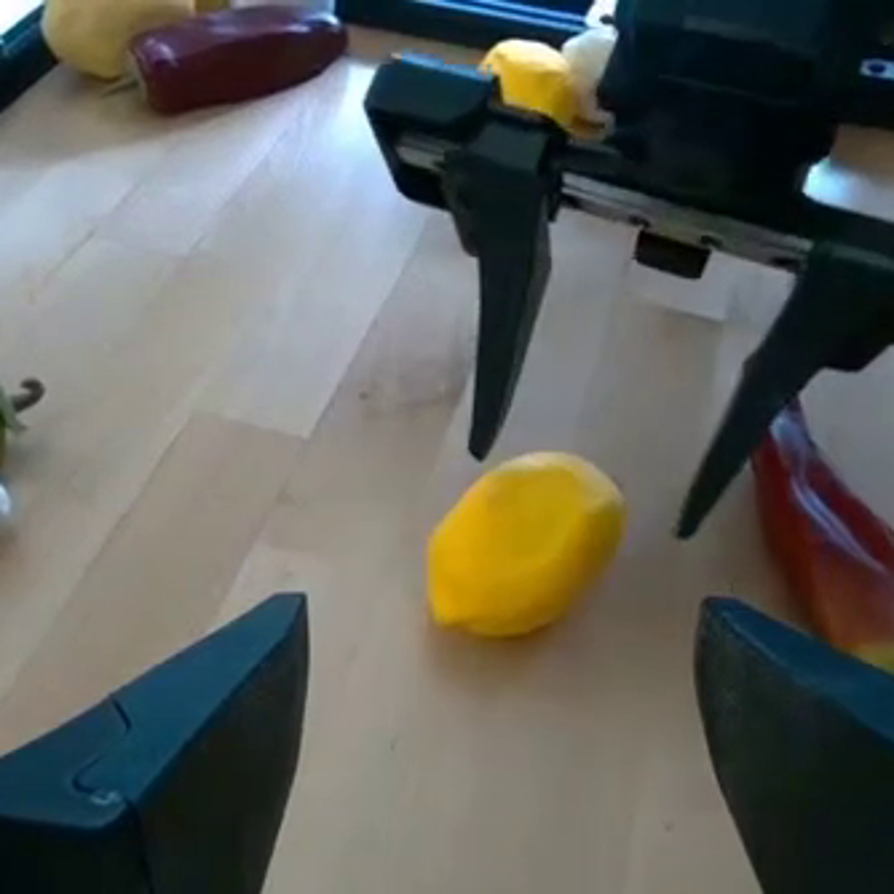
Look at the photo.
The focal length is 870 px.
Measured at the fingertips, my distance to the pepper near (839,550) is 19.9 centimeters.
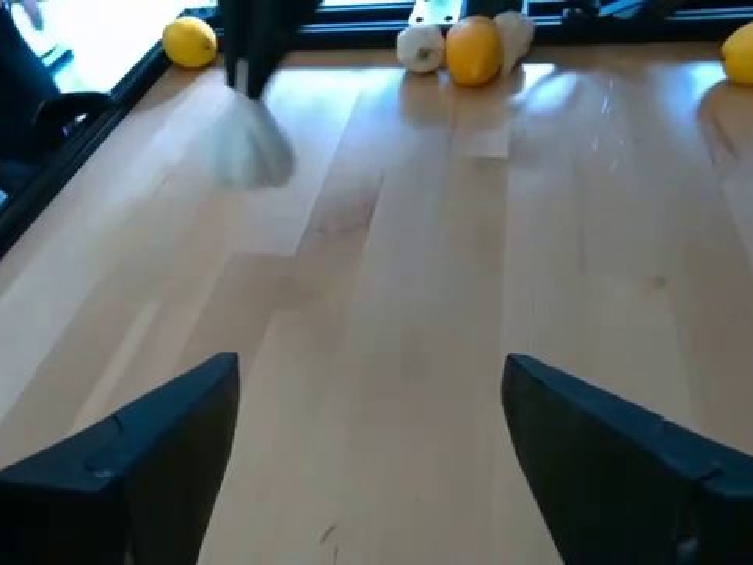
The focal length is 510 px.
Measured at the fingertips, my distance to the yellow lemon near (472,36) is 43.2 centimeters.
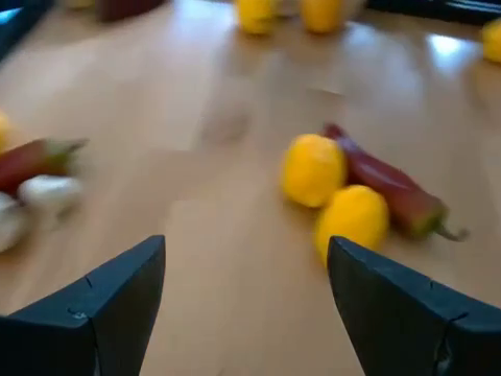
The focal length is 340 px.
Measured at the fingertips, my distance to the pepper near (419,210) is 20.8 centimeters.
